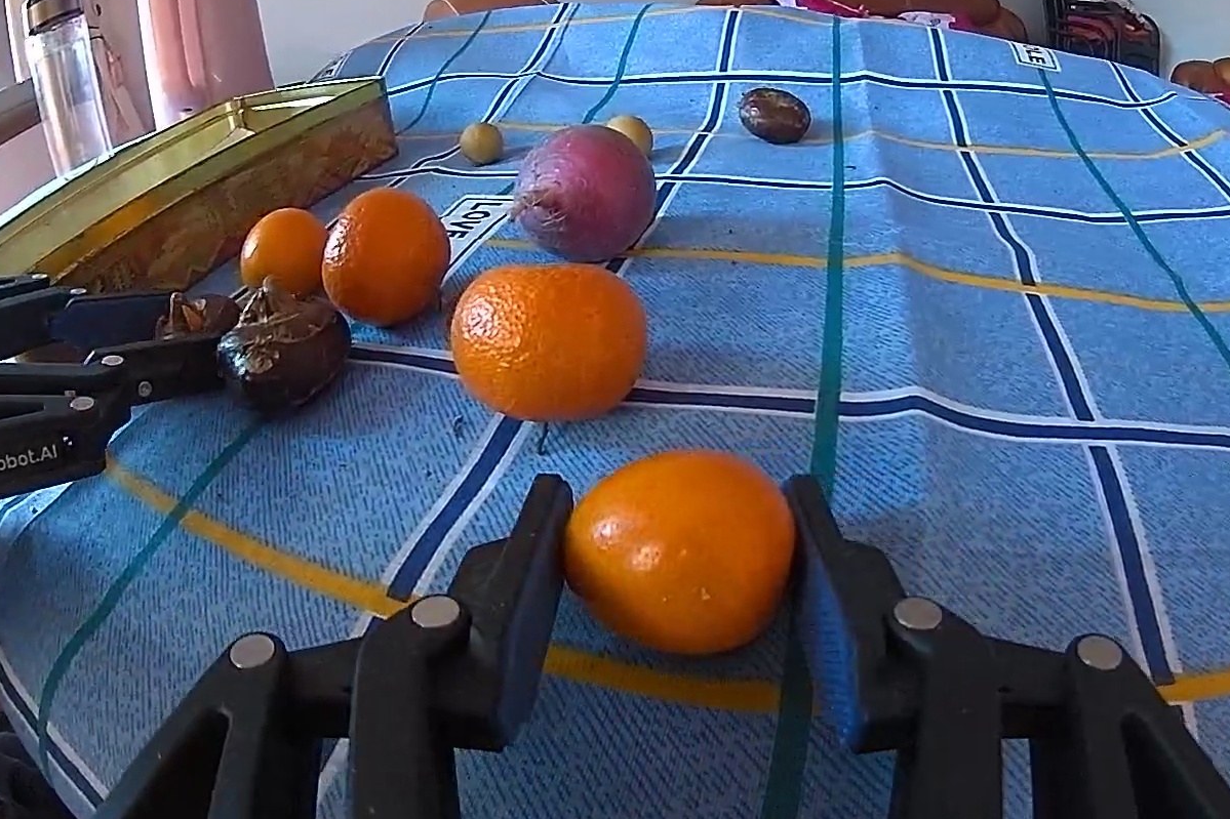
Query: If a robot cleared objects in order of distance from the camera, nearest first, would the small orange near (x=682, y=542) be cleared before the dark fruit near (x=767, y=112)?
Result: yes
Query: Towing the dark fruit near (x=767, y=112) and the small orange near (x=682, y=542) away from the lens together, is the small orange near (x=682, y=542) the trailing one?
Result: yes
